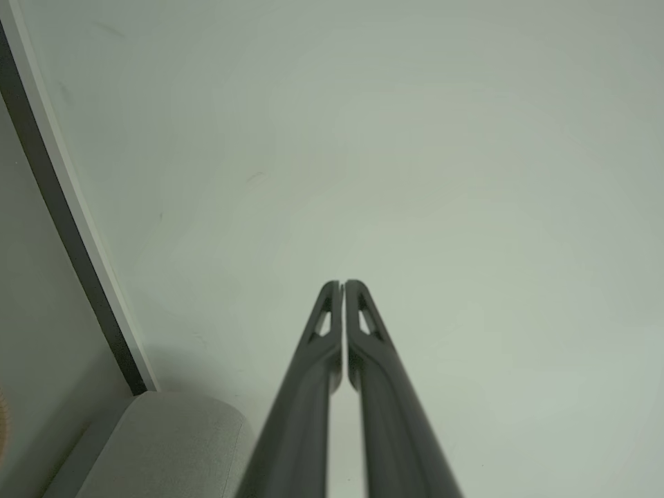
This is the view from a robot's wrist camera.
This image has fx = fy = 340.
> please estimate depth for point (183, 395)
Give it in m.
0.673m
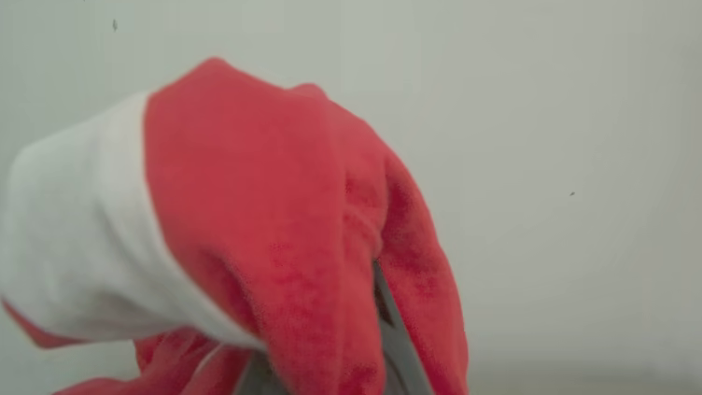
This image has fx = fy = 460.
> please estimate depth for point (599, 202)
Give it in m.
0.559m
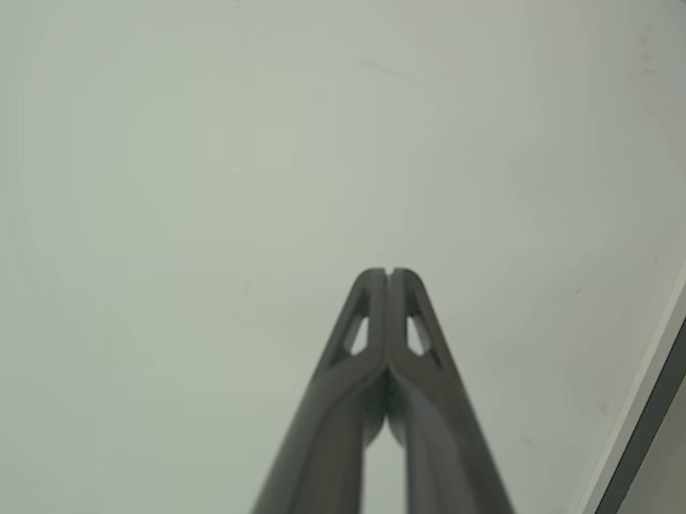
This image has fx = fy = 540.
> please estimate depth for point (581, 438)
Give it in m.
0.744m
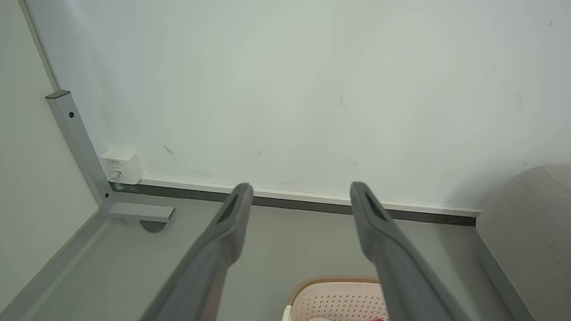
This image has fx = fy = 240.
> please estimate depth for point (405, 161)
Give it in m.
0.664m
